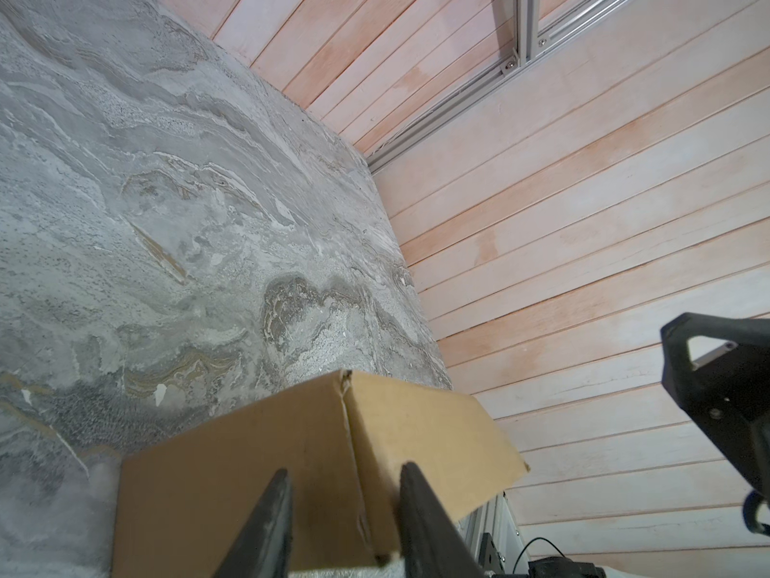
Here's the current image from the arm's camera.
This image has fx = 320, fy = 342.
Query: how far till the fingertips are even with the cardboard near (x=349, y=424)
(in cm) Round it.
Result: About 1cm
